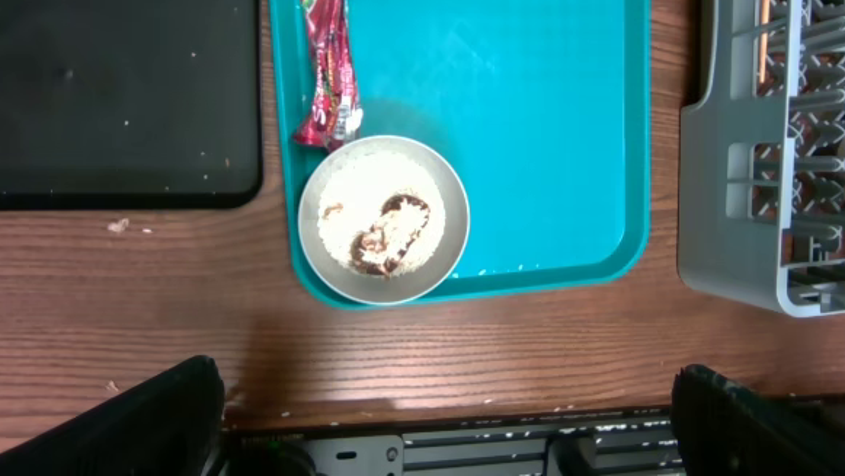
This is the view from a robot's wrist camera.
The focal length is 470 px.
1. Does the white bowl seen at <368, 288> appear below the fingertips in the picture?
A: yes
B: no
B: no
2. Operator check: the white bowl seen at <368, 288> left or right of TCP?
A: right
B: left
B: left
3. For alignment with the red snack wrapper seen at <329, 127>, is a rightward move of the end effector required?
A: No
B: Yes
A: No
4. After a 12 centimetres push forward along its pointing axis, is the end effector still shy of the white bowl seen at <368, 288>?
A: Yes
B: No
A: Yes
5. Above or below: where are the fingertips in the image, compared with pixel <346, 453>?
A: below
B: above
B: above
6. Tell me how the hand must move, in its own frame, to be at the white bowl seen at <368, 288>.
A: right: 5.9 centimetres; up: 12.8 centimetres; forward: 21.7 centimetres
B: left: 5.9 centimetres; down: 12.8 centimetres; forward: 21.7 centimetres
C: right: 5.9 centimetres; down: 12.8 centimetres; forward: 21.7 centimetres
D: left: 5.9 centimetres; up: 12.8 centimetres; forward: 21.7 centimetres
B: left: 5.9 centimetres; down: 12.8 centimetres; forward: 21.7 centimetres
